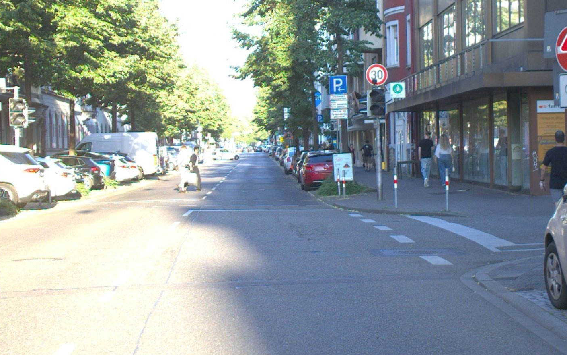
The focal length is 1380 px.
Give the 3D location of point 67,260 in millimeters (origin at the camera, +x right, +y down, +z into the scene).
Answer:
(-2853, 1095, 18193)

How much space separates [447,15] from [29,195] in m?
22.3

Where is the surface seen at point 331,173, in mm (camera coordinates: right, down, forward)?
(1828, -171, 51833)

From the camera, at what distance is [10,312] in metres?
12.6

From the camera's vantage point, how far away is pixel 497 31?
42484 millimetres

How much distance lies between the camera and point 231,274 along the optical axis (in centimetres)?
1618

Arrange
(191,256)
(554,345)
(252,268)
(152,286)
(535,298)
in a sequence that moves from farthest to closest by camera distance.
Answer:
(191,256) > (252,268) > (152,286) > (535,298) > (554,345)

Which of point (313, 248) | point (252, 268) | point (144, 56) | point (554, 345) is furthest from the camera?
point (144, 56)

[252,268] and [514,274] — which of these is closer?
[514,274]

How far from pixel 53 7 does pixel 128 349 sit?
126ft

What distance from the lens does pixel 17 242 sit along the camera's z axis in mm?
22214

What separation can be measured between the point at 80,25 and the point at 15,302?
35.6m

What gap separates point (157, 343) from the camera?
34.6 ft

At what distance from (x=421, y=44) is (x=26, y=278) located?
47.6 m

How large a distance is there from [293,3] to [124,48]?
9.11 m

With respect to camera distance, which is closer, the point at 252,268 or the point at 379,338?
the point at 379,338

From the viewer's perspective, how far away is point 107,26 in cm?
5065

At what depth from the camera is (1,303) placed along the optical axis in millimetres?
13411

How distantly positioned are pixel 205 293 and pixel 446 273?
11.0 ft

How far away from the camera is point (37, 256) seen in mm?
19382

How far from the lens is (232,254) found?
19.1 metres

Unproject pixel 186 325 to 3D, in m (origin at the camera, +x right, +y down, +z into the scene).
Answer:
(-0.82, 1.24, 11.63)

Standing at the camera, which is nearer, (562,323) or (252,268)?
(562,323)
